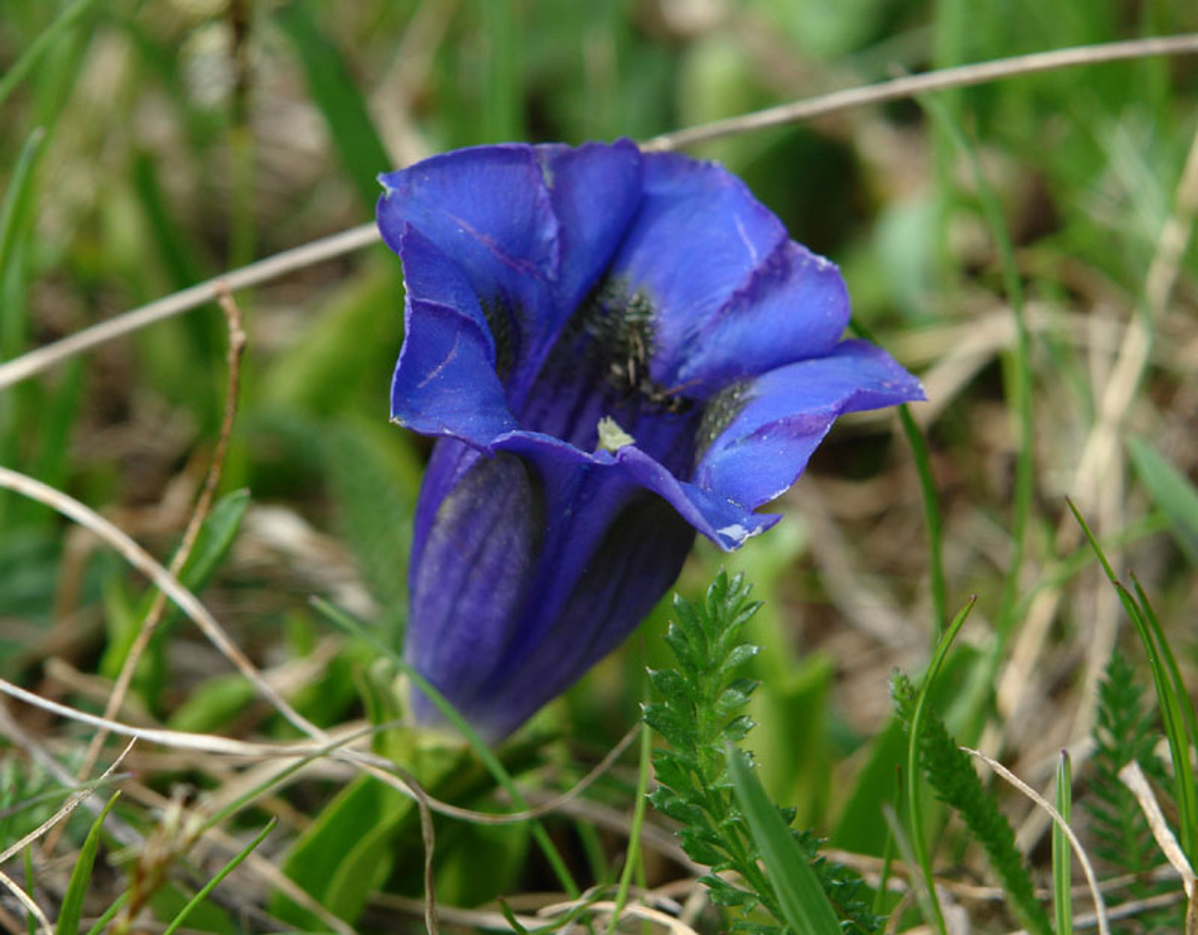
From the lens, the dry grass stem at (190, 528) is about 18.7 cm away.
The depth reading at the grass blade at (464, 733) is 16.9 cm.
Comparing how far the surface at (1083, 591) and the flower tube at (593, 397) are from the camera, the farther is the surface at (1083, 591).
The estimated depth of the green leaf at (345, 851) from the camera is 18.4 cm.
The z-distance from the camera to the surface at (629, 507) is 16.4 cm.
